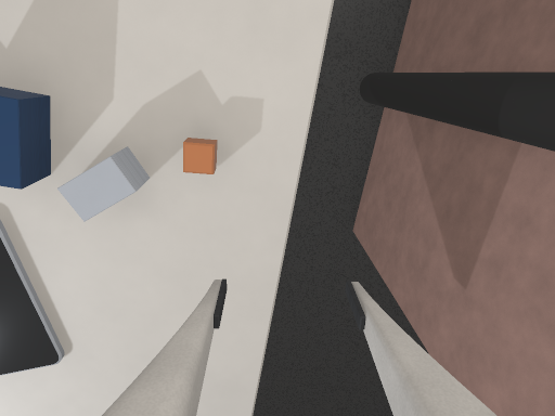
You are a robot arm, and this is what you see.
d(the block at pixel 104,184, the cube at pixel 199,156) (centimeters): 7.1
camera-to-block at pixel 104,184 distance (centimeters): 27.2
farther one between the cube at pixel 199,156 and the point at 437,341: point at 437,341
camera-to-point at 363,384 distance (centimeters): 154.6
